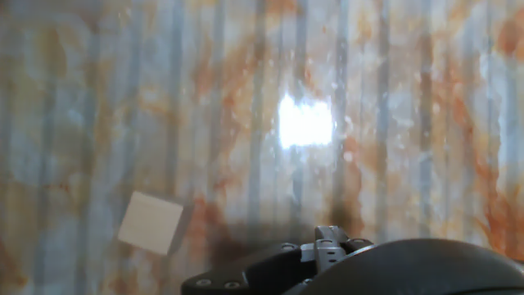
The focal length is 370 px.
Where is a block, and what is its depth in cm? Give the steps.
Position in the image: (157, 217)
Edges: (125, 213), (184, 232)
Apparent size = √((184 − 125)² + (232 − 213)²) = 62 px
True size ≈ 6.0 cm
Distance = focal length × true size / apparent size = 370 × 6.0 / 62 = 35.8 cm
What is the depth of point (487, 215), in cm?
39.2
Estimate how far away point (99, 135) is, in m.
0.402
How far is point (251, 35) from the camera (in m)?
0.407
